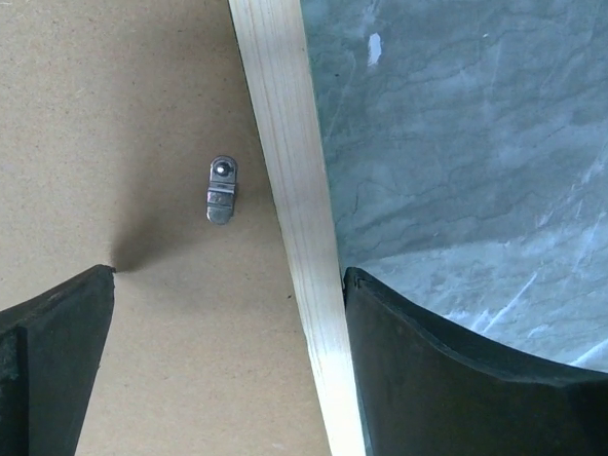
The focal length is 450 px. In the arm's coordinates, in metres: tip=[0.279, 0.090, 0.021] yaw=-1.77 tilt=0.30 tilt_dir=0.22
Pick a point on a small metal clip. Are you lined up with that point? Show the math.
Small metal clip: pixel (224, 167)
Going straight down, the gripper lands at: (228, 265)
Offset right in the picture: about -0.001 m
Offset up in the picture: about 0.035 m
Picture right, in the arm's axes = (cos(yaw), sin(yaw)) = (cos(-1.77), sin(-1.77)) = (-0.198, -0.980)
Picture up, in the arm's axes = (-sin(yaw), cos(yaw)) = (0.980, -0.198)
Move = offset right * picture right + offset up * picture up = -0.001 * (-0.198, -0.980) + 0.035 * (0.980, -0.198) = (0.034, -0.006) m
New position = tip + move = (0.279, 0.090) + (0.034, -0.006) = (0.313, 0.084) m
Distance to move = sqrt(0.034^2 + (-0.006)^2) = 0.035 m
Lined up (within 0.02 m)? 0.035 >= 0.02, so no
